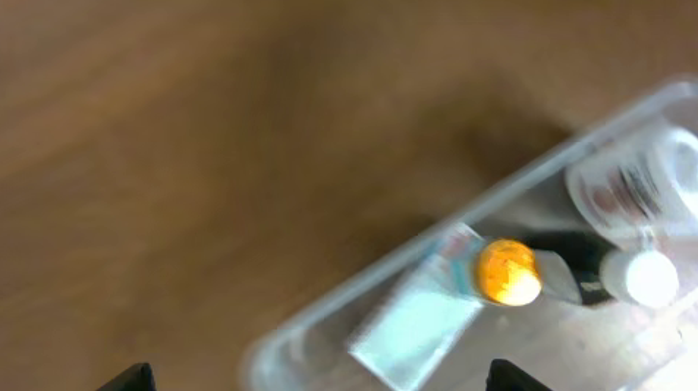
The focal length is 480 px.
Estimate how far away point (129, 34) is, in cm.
37.0
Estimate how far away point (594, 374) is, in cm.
36.5
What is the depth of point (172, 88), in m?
0.368
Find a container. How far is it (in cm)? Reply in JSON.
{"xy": [635, 362], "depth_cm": 36.7}
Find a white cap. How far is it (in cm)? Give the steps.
Location: (638, 271)
Edge pixels: (639, 252), (639, 303)
Size in the image = 303 − 252 = 51 px
Actual size ≈ 2.7 cm
Distance = focal length × actual size / size in the image = 480 × 2.7 / 51 = 25.4 cm
